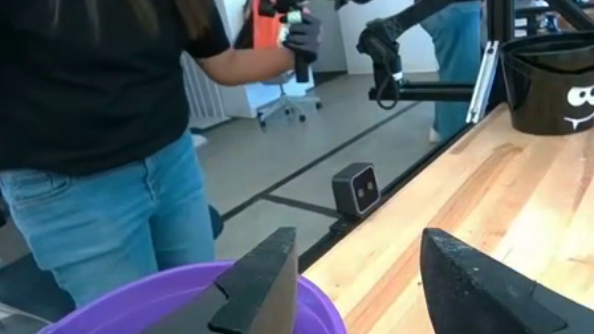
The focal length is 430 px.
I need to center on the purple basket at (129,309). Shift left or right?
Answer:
Left!
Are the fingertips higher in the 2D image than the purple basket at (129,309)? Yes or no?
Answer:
Yes
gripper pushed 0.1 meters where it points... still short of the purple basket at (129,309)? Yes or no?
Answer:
no
